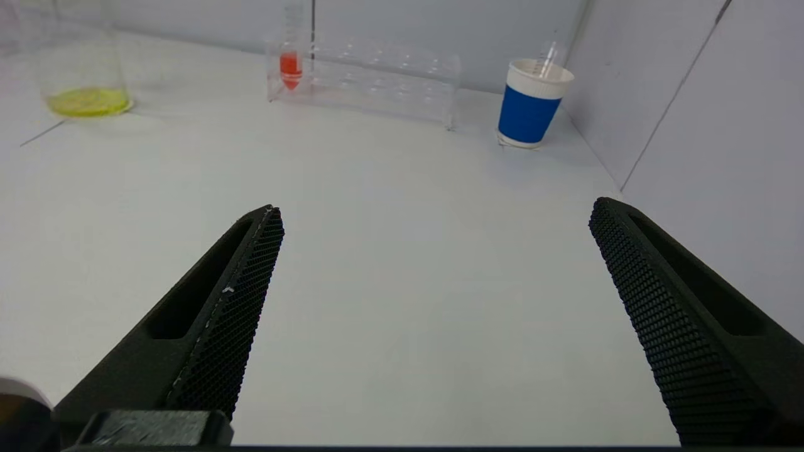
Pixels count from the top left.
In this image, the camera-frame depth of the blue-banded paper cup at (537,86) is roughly 46.3 centimetres.
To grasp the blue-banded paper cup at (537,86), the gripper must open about 6.4 centimetres.
